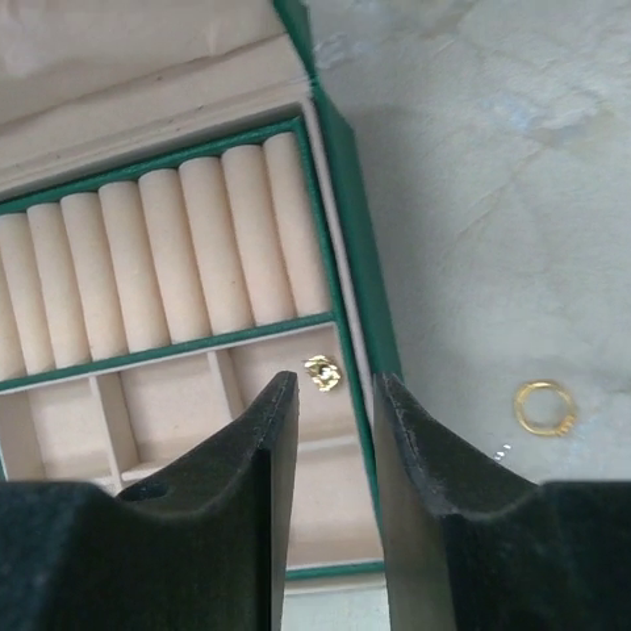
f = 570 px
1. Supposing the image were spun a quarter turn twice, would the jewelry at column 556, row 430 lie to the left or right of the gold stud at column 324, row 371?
left
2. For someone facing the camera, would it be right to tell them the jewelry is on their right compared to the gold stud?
no
